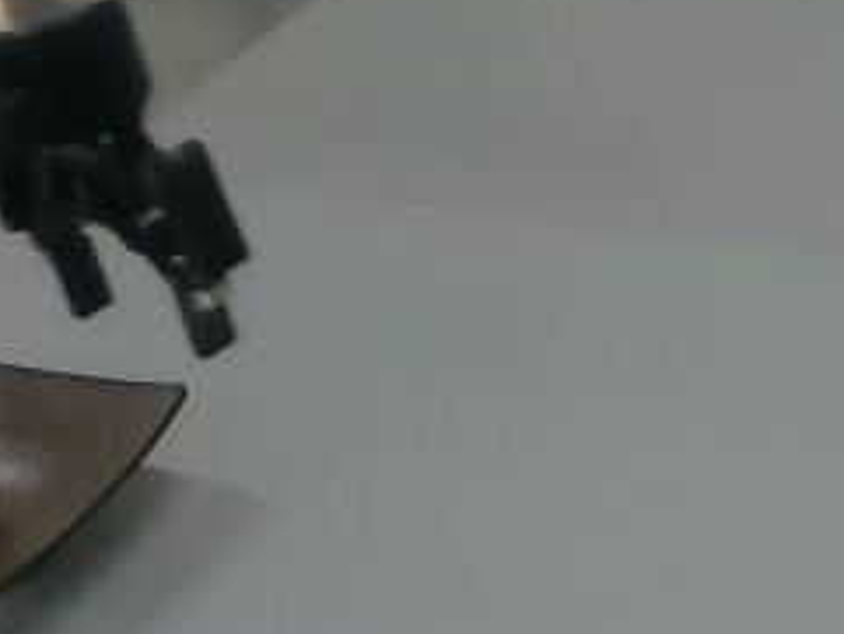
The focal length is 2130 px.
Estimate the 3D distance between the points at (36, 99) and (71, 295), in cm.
14.1
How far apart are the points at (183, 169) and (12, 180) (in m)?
0.13
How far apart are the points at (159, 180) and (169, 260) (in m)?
0.05
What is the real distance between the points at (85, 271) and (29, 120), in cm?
12.9
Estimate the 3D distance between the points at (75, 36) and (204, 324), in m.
0.14
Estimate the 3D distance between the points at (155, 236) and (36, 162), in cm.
7.4
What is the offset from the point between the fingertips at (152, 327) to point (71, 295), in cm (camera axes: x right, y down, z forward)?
-4.2, -1.5, 1.5
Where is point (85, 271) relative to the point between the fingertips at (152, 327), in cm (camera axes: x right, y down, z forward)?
-3.6, -2.7, 1.8
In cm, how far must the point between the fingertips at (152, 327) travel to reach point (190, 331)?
5.1
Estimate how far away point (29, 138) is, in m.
0.91
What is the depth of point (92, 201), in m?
0.93
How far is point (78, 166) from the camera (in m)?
0.94
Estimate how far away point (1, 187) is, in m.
1.00
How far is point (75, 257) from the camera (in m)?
1.01
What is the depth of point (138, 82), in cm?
92.6
